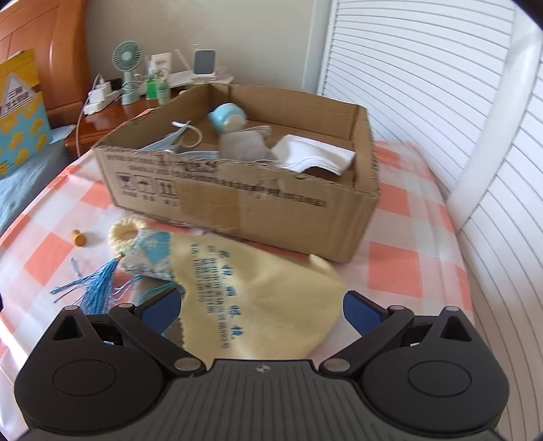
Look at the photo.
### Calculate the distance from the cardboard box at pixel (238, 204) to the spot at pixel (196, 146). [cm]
16.8

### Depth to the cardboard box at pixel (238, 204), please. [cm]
18.9

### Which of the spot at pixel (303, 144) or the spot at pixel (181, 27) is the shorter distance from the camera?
spot at pixel (303, 144)

